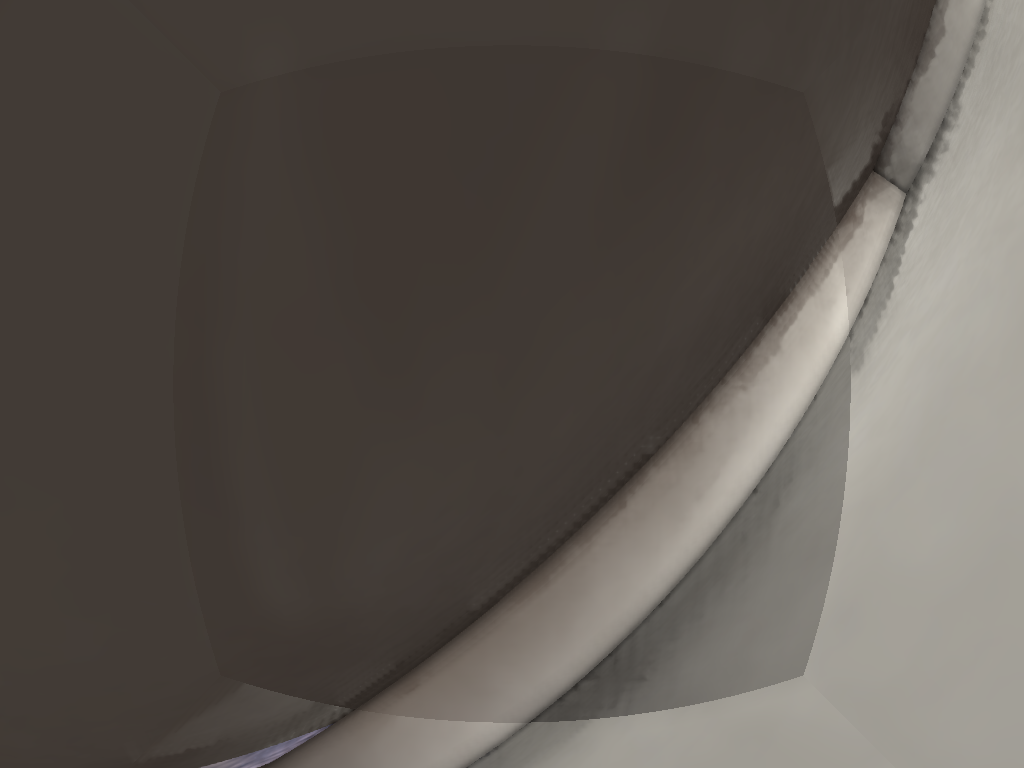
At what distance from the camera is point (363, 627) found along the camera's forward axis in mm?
251

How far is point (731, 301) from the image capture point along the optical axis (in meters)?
0.39

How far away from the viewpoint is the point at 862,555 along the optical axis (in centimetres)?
19.1

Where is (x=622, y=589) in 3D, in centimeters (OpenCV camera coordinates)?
(19.1, 35.6, 67.3)

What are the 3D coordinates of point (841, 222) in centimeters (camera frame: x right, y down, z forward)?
(116.2, -56.9, 113.5)

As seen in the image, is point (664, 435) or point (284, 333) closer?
point (284, 333)

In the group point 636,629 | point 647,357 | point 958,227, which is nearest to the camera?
point 647,357

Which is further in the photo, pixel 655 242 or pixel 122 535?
pixel 655 242

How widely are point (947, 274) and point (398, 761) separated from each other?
1.09 m

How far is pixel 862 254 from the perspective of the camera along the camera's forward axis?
1.05 m

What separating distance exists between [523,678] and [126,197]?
77.3 cm

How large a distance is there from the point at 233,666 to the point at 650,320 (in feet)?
0.97

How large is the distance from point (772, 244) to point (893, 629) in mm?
379

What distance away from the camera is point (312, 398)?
96mm

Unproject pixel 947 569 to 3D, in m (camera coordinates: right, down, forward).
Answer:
(0.189, 0.080, 0.105)

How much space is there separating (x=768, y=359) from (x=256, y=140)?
1046 mm

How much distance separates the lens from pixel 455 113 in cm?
7.2

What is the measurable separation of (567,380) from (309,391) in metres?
0.13

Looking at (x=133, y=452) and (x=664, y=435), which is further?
(x=664, y=435)

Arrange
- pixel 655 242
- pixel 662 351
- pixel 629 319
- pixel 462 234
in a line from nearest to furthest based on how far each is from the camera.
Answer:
pixel 462 234 < pixel 655 242 < pixel 629 319 < pixel 662 351

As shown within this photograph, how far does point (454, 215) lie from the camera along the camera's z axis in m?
0.09

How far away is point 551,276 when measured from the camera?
0.14 m

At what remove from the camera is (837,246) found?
1.07 m
